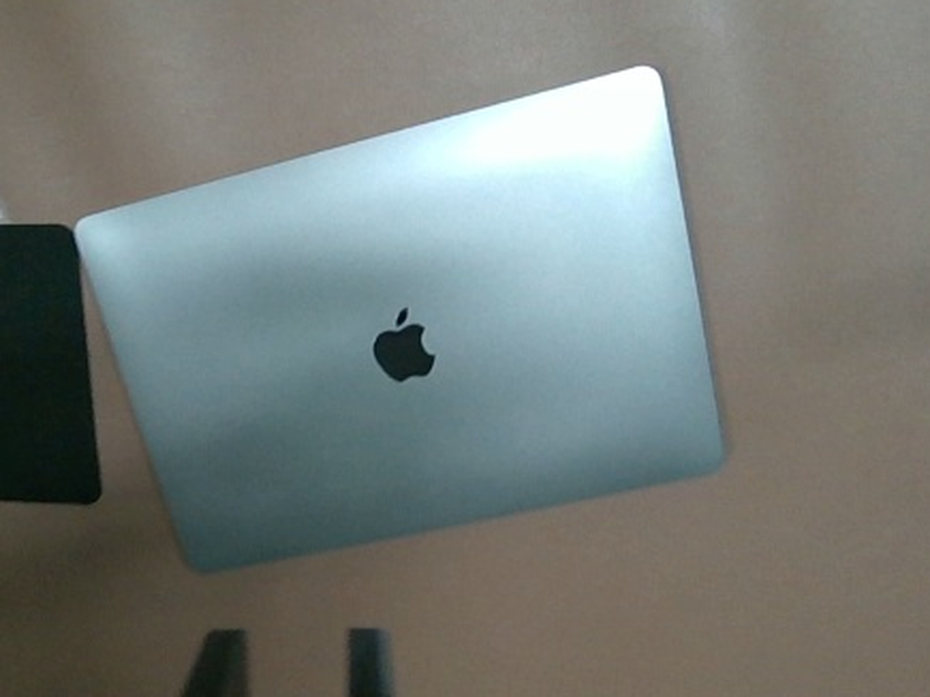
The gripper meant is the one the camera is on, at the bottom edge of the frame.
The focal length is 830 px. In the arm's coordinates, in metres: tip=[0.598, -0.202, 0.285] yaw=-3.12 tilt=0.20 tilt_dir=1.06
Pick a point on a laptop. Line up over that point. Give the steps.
Laptop: at (435, 323)
Where the gripper would land: (384, 343)
Error right in the picture ≈ 0.026 m
Error up in the picture ≈ 0.010 m
Picture right, in the arm's axes = (cos(yaw), sin(yaw)) = (cos(-3.12), sin(-3.12)) = (-1.000, -0.022)
Picture up, in the arm's axes = (-sin(yaw), cos(yaw)) = (0.022, -1.000)
Move = error right × picture right + error up × picture up = 0.026 × (-1.000, -0.022) + 0.010 × (0.022, -1.000) = (-0.026, -0.011) m
Goal = tip + move = (0.598, -0.202) + (-0.026, -0.011) = (0.572, -0.213) m
Distance to move = √((-0.026)² + (-0.011)²) = 0.028 m
Lined up before moving (within 0.02 m)? 0.028 ≥ 0.02, so no
